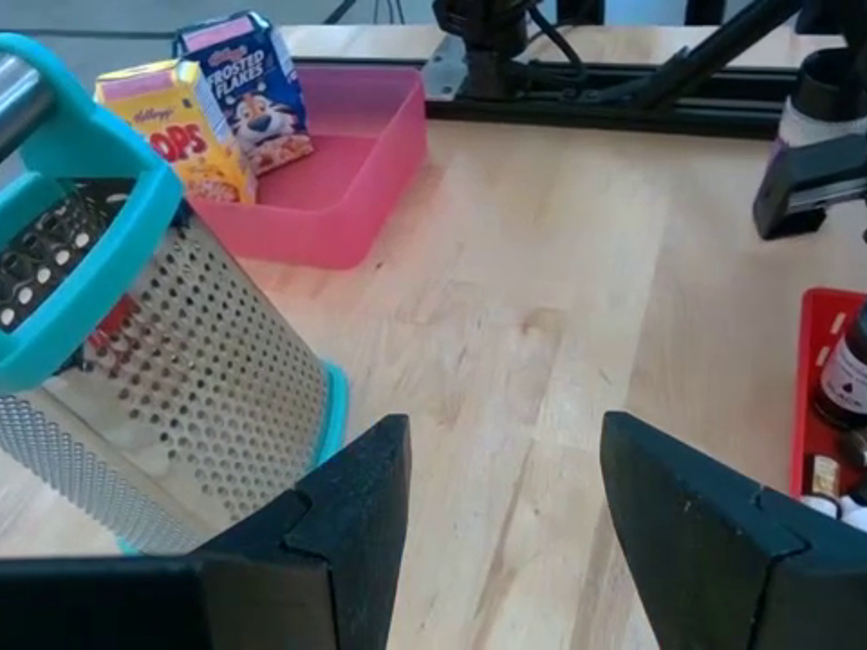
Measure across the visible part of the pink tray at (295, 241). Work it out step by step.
True size ≈ 20.9 cm
Edges: (256, 257), (408, 68)
Apparent size = √((408 - 256)² + (257 - 68)²) = 243 px
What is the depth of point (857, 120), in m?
0.334
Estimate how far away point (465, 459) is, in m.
0.340
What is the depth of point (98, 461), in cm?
23.1
